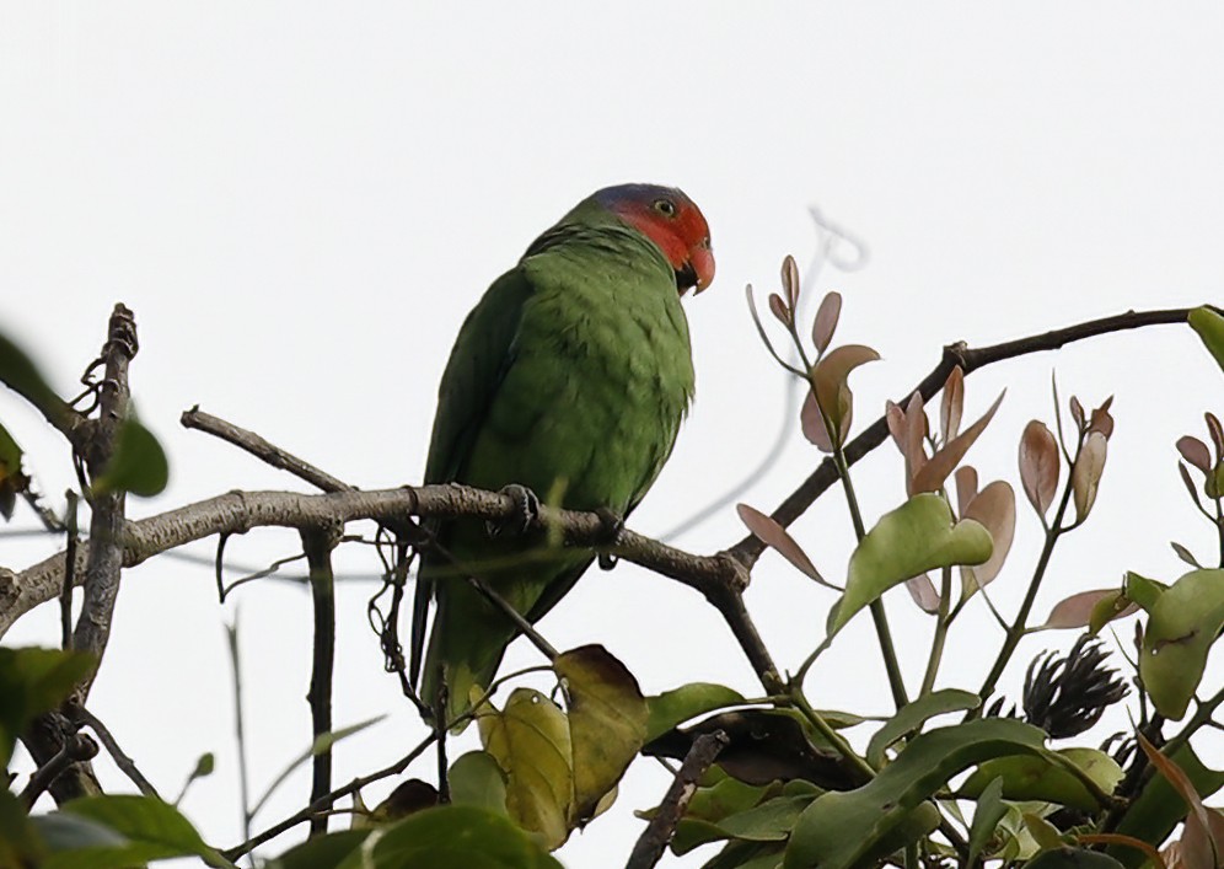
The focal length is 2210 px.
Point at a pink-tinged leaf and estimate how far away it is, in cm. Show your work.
Pixel: (999, 529)
Opposite edges: (967, 596), (1003, 481)
Span in the image = sqrt((1003 - 967)^2 + (596 - 481)^2) = 121 px
Real span ≈ 4.4 cm
Depth = focal length * real span / span in the image = 2210 * 4.4 / 121 = 80.4 cm
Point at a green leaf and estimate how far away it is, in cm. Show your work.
Pixel: (600, 724)
Opposite edges: (592, 816), (601, 647)
Span in the image = sqrt((601 - 592)^2 + (816 - 647)^2) = 169 px
Real span ≈ 5.8 cm
Depth = focal length * real span / span in the image = 2210 * 5.8 / 169 = 75.8 cm
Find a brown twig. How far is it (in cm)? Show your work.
Pixel: (932, 389)
Opposite edges: (725, 551), (1182, 307)
Span in the image = sqrt((1182 - 725)^2 + (551 - 307)^2) = 518 px
Real span ≈ 23.0 cm
Depth = focal length * real span / span in the image = 2210 * 23.0 / 518 = 98.1 cm
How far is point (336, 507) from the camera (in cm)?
85.8
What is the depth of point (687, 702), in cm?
76.6
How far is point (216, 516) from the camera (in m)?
0.79
